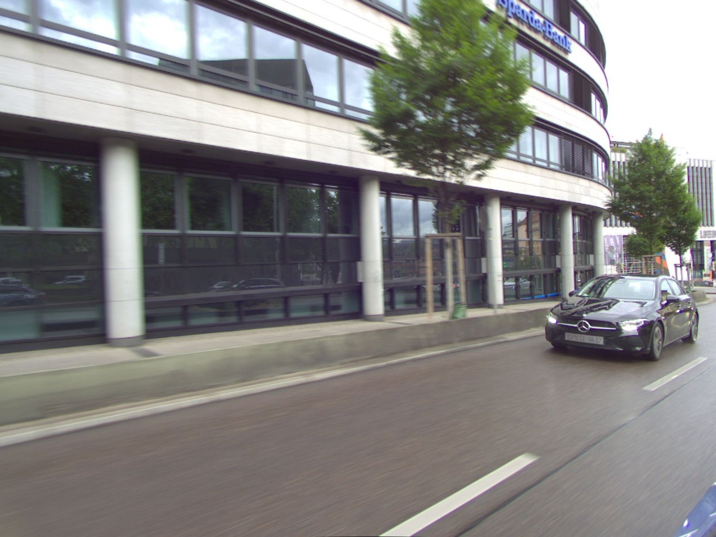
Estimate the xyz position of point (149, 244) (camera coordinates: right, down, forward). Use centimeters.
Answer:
(-505, -57, 1094)

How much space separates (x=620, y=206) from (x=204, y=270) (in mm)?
18061

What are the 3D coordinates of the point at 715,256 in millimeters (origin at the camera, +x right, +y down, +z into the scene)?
(37543, -1191, 45541)

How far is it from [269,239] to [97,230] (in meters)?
4.37

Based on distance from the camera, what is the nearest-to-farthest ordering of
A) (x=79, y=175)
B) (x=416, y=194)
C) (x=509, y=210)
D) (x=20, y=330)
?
(x=20, y=330) → (x=79, y=175) → (x=416, y=194) → (x=509, y=210)

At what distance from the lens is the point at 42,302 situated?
960 cm

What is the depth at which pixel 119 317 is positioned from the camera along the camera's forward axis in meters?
9.76

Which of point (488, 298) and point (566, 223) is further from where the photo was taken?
point (566, 223)

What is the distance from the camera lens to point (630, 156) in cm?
1979

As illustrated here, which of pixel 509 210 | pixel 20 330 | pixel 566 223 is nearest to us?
pixel 20 330

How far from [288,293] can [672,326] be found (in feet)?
30.9

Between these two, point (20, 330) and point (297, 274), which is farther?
point (297, 274)

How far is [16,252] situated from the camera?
934 cm

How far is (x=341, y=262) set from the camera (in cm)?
1481

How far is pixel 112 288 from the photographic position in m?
9.74

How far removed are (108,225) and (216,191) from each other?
3913mm

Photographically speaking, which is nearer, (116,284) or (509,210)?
(116,284)

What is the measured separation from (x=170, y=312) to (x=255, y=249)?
2775 millimetres

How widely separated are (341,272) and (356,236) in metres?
1.36

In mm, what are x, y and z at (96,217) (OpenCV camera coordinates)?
(-6008, -1134, 10405)

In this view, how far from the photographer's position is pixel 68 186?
14.3 meters

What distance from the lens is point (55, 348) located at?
31.5 feet

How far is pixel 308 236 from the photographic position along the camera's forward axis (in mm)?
13977
